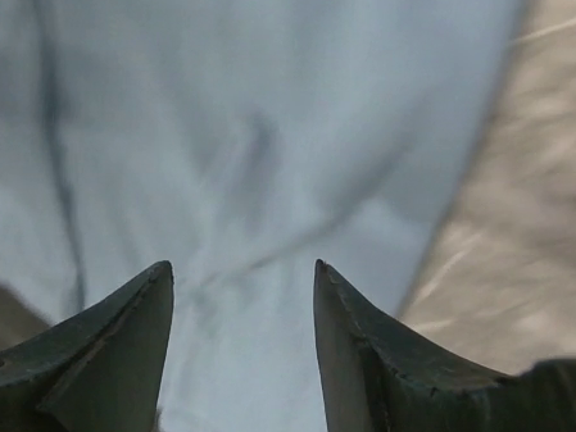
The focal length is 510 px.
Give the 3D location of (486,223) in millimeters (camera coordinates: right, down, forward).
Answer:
(68, 3, 176)

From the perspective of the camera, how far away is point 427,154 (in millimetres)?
175

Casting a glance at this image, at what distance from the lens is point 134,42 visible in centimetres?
21.5

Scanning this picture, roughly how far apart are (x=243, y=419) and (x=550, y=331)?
17.2 centimetres

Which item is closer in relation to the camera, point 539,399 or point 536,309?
point 539,399

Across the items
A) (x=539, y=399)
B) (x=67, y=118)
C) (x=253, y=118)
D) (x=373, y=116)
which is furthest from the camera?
(x=67, y=118)

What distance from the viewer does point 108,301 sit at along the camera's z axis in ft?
0.358

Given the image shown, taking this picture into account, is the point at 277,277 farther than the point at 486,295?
Yes

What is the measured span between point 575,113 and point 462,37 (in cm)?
4.0

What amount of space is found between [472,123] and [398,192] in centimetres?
3.6

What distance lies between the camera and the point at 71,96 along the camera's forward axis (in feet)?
0.810

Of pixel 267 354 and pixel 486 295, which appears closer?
pixel 486 295

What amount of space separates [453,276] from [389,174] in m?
0.045

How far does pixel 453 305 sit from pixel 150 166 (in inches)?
5.84

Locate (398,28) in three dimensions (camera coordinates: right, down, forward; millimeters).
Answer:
(35, -60, 163)

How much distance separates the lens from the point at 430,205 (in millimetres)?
183

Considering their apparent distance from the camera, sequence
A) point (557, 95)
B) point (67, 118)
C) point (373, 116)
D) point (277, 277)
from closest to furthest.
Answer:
point (557, 95)
point (373, 116)
point (277, 277)
point (67, 118)

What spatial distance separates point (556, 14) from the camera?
0.143 meters

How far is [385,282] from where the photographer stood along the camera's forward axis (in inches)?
8.05

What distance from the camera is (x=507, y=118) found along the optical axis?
0.160 metres

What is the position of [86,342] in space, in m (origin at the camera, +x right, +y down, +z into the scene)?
(-0.035, 0.022, 0.085)

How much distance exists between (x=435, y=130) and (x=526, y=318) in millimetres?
75

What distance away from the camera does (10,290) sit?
35.3cm
